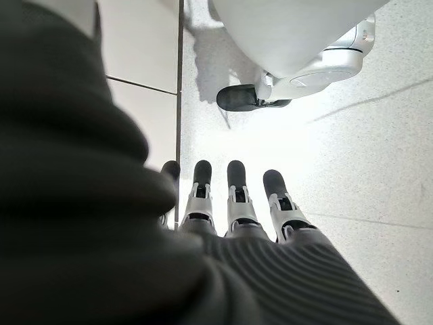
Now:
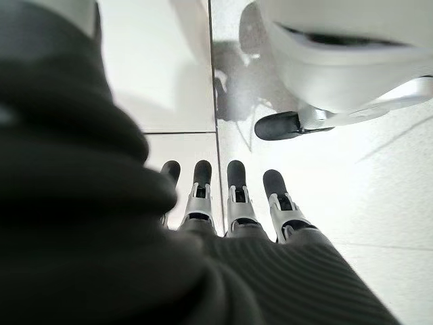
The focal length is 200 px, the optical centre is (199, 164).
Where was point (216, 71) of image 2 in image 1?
[186, 32]
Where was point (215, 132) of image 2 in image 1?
[176, 94]
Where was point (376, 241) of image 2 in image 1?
[306, 208]
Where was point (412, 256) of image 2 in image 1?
[333, 222]
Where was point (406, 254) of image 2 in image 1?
[328, 220]
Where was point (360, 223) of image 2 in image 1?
[296, 192]
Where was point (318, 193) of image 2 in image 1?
[265, 165]
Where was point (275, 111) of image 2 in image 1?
[237, 82]
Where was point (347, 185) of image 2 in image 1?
[290, 159]
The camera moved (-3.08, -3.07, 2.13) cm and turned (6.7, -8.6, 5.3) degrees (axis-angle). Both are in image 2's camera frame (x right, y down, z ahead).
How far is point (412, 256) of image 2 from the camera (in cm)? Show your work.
In image 1: (333, 222)
Lens distortion: too large to triangulate
Estimated depth ~ 45.4 cm
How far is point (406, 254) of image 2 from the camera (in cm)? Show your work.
In image 1: (328, 220)
Lens distortion: too large to triangulate
Estimated depth ~ 46.2 cm
